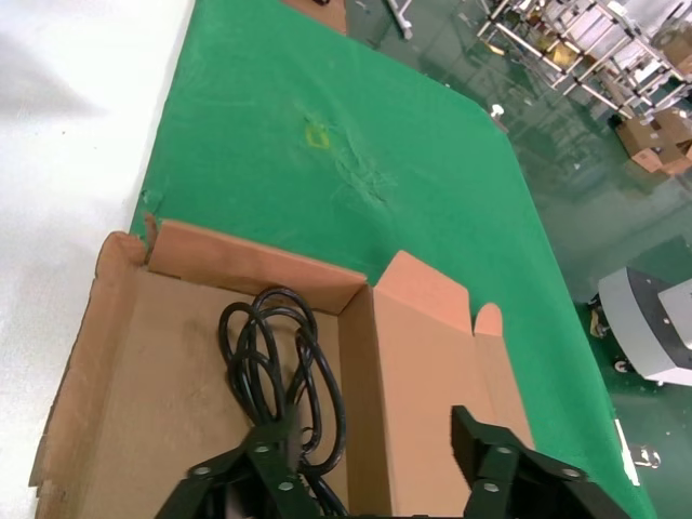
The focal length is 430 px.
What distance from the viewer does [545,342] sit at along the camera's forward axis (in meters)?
0.546

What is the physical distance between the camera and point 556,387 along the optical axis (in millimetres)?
510

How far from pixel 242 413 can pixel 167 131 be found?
11.08 inches

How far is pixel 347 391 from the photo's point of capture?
35.6 cm

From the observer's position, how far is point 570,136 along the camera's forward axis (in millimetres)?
3567

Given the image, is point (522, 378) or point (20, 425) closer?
point (20, 425)

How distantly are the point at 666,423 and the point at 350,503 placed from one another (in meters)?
2.346

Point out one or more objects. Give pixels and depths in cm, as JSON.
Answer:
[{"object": "box", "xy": [108, 368], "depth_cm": 27.3}]

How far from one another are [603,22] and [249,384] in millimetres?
4840

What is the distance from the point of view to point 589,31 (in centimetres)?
390.1

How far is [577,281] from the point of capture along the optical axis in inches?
94.17

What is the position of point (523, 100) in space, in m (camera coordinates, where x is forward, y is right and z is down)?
(3.470, 1.448, -1.338)

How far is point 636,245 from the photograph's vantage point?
3018 mm

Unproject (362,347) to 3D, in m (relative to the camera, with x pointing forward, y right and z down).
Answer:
(0.357, 0.012, 0.072)

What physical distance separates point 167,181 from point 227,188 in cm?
5.6

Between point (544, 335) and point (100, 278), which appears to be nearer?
point (100, 278)

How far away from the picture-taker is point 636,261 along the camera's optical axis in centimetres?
287.0

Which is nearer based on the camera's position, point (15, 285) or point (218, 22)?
point (15, 285)
